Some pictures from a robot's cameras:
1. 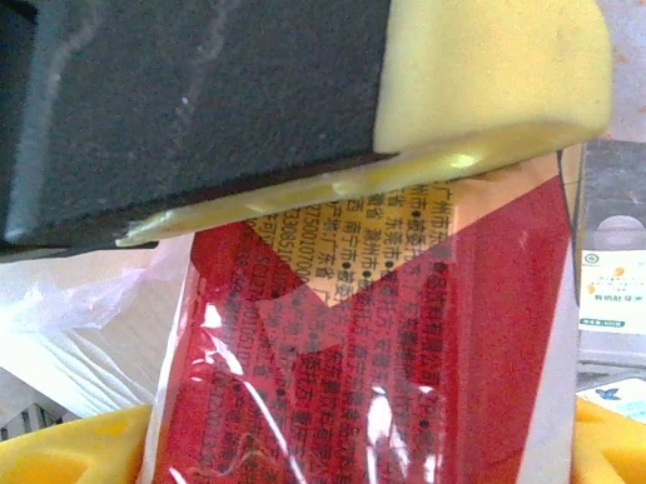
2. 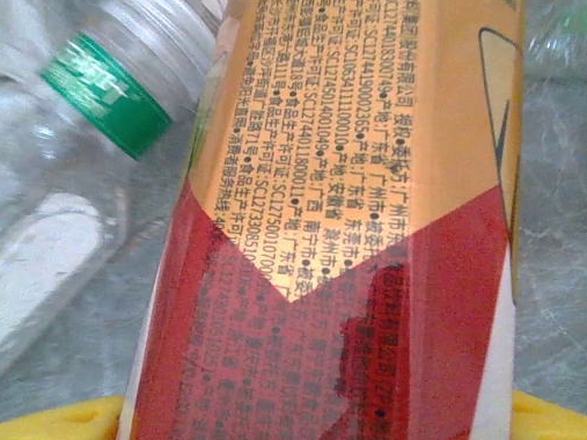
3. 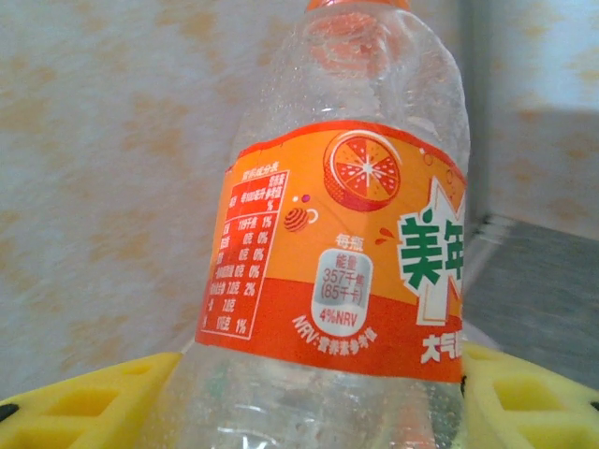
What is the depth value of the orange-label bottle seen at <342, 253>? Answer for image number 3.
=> Approx. 0.068 m
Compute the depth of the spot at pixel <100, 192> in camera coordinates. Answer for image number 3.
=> Approx. 0.276 m
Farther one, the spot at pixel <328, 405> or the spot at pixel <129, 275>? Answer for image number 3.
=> The spot at pixel <129, 275>
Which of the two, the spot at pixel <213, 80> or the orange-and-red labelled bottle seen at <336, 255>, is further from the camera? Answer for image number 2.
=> The spot at pixel <213, 80>
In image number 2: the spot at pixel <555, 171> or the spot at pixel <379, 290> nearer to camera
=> The spot at pixel <379, 290>
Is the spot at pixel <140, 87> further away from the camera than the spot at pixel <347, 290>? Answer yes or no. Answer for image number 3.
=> Yes
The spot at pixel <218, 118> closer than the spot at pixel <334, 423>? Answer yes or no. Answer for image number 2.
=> No
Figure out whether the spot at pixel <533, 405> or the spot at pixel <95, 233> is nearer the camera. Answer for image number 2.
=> The spot at pixel <533, 405>
